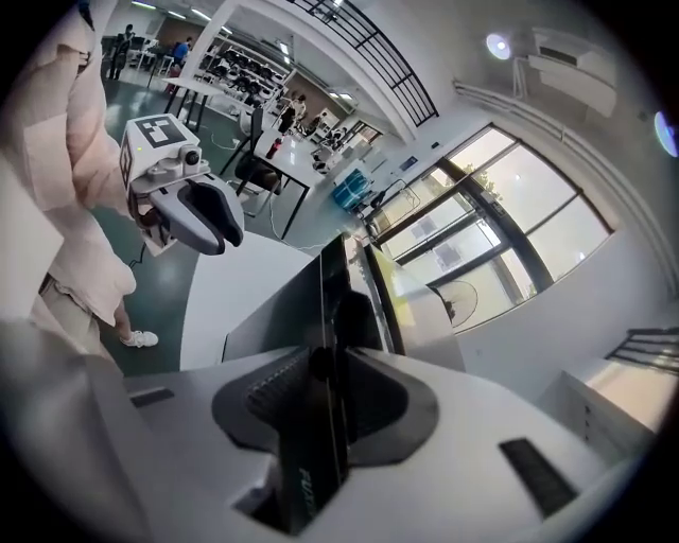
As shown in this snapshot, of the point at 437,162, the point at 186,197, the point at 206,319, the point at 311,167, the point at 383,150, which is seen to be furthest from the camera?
the point at 383,150

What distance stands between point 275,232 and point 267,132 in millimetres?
1247

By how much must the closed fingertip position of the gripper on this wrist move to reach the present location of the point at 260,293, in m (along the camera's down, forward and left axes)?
(0.041, 0.479, 0.257)

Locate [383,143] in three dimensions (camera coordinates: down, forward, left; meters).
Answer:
(-4.163, 4.367, -1.802)

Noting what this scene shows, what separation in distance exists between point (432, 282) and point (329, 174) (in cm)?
474.3

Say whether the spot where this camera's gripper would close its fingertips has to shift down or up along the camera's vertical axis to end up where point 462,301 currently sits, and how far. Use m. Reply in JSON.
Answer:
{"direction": "down", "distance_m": 0.529}

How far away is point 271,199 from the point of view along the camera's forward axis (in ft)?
7.030

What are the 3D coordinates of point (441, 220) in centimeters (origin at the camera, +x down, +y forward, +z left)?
(-105.3, 294.9, -242.0)

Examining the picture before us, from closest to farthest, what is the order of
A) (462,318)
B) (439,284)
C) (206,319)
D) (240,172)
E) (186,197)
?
(186,197) < (206,319) < (240,172) < (462,318) < (439,284)

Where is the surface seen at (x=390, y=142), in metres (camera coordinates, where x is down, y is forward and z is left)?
(-4.024, 4.130, -1.964)

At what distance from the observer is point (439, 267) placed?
2.797 meters

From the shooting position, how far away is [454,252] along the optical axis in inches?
103.85

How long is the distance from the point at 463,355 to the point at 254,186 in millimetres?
4085

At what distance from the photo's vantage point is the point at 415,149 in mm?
3448

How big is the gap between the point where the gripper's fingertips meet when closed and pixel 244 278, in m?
0.557

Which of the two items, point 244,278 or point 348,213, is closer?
point 244,278

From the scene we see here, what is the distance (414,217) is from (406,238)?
20.66 inches

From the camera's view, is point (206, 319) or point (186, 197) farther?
point (206, 319)

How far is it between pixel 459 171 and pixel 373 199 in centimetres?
226.9

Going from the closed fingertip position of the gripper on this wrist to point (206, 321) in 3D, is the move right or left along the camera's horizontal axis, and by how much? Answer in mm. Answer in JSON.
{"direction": "left", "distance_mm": 366}

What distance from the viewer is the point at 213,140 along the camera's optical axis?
184.3 cm

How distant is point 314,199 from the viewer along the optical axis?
3154 millimetres

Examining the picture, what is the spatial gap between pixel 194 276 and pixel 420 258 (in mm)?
3629

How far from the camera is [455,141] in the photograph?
269.0 centimetres

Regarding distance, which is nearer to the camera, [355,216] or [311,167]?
[311,167]

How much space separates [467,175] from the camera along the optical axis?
2.597 metres

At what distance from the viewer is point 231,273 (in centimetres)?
53.9
